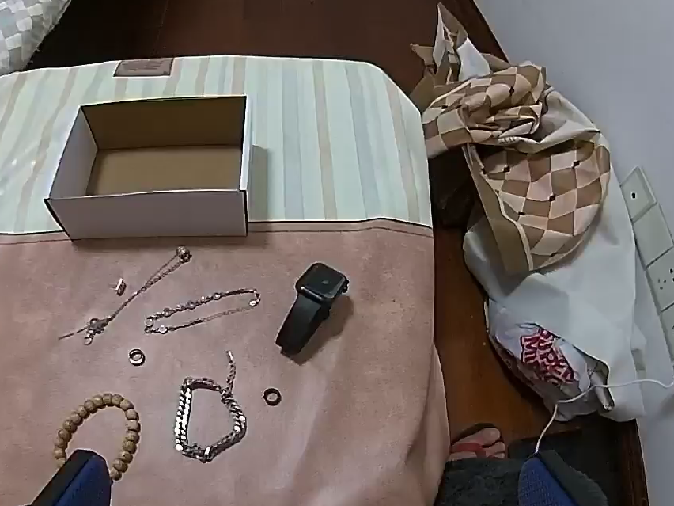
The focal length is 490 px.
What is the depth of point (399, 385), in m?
0.406
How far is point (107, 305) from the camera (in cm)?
41.3
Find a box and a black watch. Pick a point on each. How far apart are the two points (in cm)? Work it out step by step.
Box: pixel (144, 168), depth ≈ 47.4 cm
Black watch: pixel (319, 286), depth ≈ 38.4 cm
Gap in the image plane ≈ 22.4 cm
Depth gap = 47.4 − 38.4 = 9.0 cm
Distance = √(gap in the image plane² + depth gap²) = √(22.4² + 9.0²) = 24.1 cm
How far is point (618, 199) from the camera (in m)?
0.775
